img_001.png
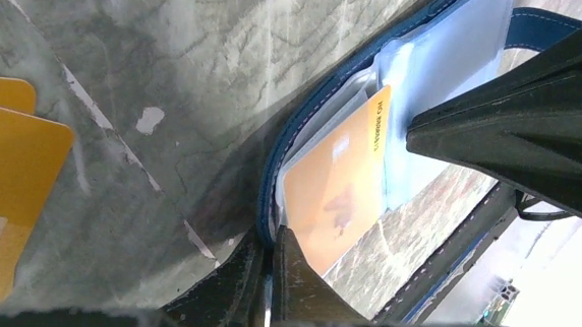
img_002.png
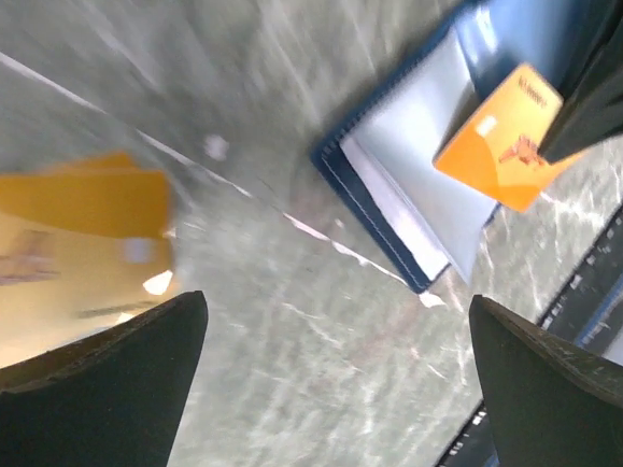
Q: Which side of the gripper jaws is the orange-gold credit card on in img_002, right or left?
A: right
